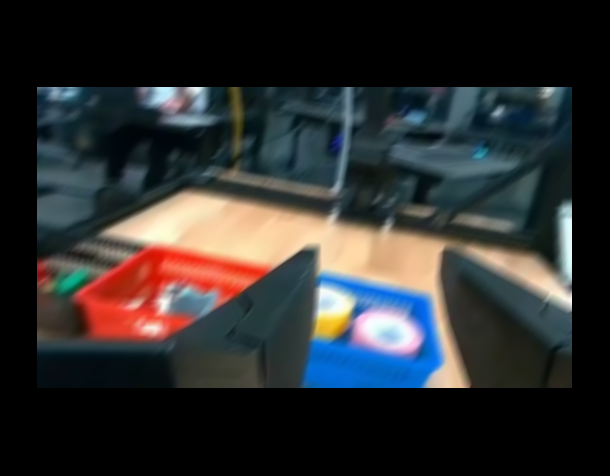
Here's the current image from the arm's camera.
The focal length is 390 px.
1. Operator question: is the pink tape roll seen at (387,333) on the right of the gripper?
yes
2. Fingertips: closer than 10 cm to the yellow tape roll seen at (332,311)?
no
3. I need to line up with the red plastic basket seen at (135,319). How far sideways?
left: 17.9 cm
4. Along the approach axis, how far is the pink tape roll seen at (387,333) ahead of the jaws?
roughly 19.0 cm
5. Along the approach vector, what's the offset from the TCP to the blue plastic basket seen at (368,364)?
roughly 15.2 cm
